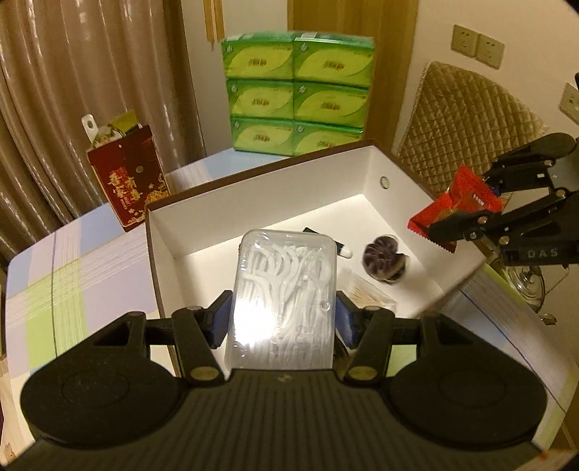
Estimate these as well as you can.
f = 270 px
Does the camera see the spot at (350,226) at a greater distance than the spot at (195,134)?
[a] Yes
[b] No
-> [b] No
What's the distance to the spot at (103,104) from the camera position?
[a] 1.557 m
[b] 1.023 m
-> [b] 1.023 m
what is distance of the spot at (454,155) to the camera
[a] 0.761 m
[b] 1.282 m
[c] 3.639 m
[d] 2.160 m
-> [a] 0.761 m
